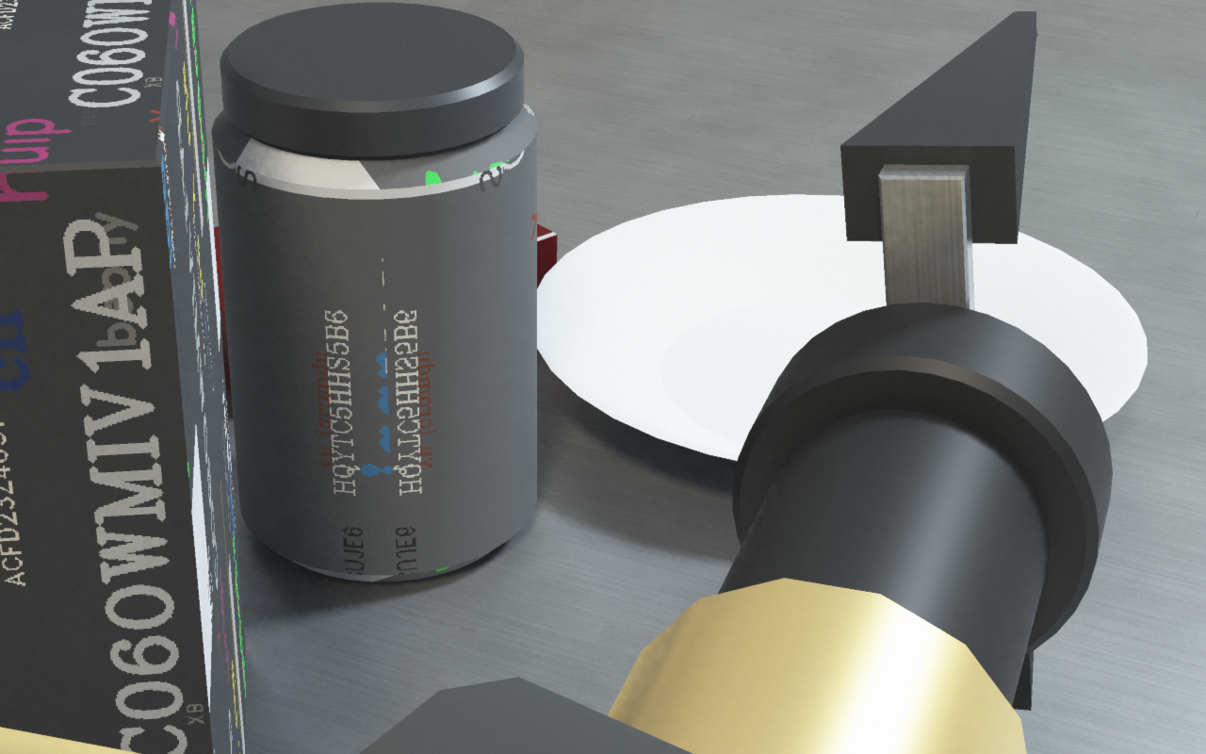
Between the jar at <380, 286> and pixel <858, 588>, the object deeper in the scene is the jar at <380, 286>.
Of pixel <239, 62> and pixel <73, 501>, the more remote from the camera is pixel <239, 62>.
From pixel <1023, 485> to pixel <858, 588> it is 0.05 meters.
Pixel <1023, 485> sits 0.34 meters from the camera.
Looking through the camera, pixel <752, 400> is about 0.65 meters away.
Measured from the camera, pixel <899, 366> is 0.35 meters away.
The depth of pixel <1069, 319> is 0.67 meters.
